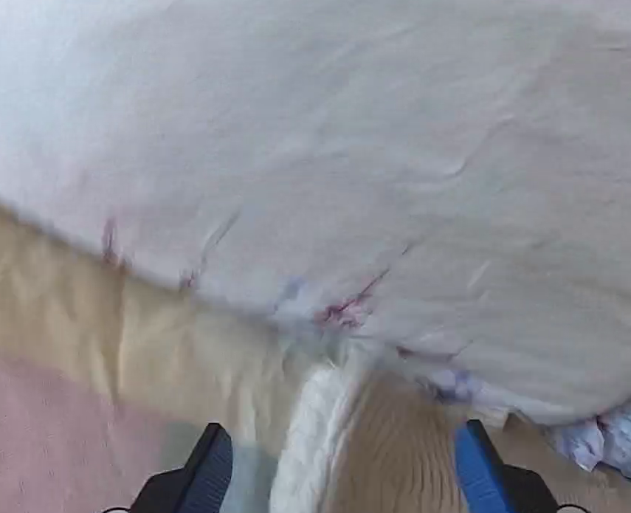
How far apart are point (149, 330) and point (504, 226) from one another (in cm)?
15.9

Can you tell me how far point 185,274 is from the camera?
0.20m

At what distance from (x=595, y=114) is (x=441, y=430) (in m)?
0.20

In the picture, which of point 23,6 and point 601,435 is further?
point 601,435

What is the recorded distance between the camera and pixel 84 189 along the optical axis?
17.2cm

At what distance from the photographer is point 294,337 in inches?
8.90

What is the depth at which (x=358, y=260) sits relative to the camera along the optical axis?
178 millimetres

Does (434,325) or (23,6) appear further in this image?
(434,325)

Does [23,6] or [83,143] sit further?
[83,143]

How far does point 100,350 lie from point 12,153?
9.7 centimetres

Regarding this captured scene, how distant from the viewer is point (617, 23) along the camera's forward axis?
96 mm

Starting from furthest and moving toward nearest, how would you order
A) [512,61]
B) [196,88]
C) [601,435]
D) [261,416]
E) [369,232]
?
[601,435], [261,416], [369,232], [196,88], [512,61]

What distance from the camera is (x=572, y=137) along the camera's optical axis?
0.403 ft

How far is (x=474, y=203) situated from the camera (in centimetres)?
15.1

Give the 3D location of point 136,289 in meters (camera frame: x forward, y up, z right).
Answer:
(0.210, -0.014, -0.087)

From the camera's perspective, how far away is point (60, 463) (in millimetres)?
141

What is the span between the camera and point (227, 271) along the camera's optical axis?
7.64 inches

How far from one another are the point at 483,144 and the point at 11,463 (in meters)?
0.20

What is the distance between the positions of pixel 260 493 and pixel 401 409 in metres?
0.10

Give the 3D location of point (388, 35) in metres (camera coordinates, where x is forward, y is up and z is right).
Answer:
(0.118, 0.064, 0.020)

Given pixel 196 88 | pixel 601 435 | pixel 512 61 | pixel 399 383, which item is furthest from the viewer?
pixel 601 435

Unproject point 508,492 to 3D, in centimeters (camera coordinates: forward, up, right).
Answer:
(7.5, -4.6, 3.8)

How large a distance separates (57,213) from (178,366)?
0.09 m
